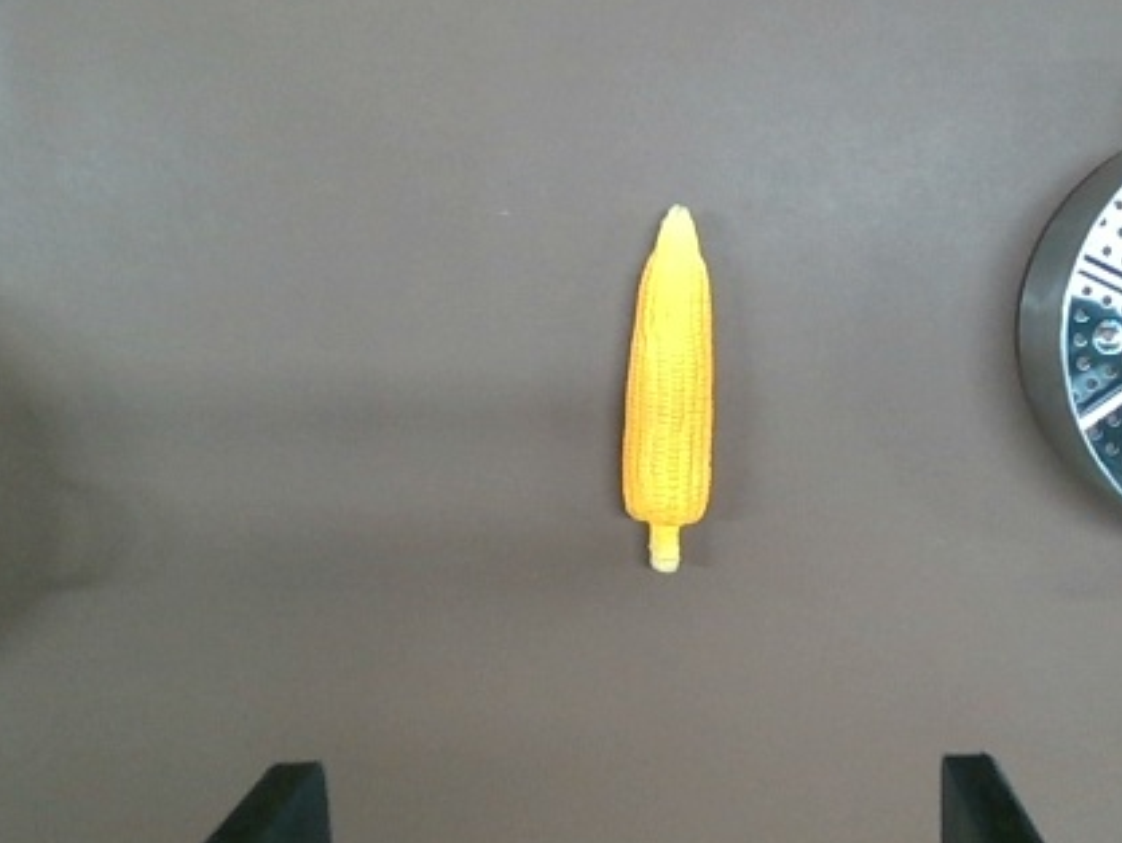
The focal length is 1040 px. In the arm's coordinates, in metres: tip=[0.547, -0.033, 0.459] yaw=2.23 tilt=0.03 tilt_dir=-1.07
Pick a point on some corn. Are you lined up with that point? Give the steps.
Corn: pixel (667, 406)
Spot straight below the gripper: (700, 420)
Gap right in the image ≈ -0.017 m
Gap up in the image ≈ 0.008 m
Image right, in the arm's axes = (cos(yaw), sin(yaw)) = (cos(2.23), sin(2.23)) = (-0.612, 0.790)
Image up, in the arm's axes = (-sin(yaw), cos(yaw)) = (-0.790, -0.612)
Move = gap right × image right + gap up × image up = -0.017 × (-0.612, 0.790) + 0.008 × (-0.790, -0.612) = (0.004, -0.018) m
Target = tip + move = (0.547, -0.033) + (0.004, -0.018) = (0.551, -0.051) m
Length of the move = √(0.004² + (-0.018)²) = 0.018 m
Lined up (within 0.02 m)? 0.018 < 0.02, so yes
